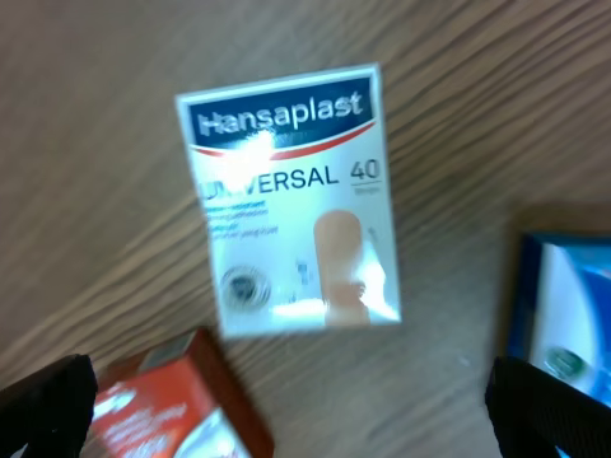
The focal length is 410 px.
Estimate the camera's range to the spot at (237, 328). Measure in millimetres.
186 mm.
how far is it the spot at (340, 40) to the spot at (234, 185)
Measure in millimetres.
My estimate is 84 mm.
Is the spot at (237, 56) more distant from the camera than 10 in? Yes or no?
No
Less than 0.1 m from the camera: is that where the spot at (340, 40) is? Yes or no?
No
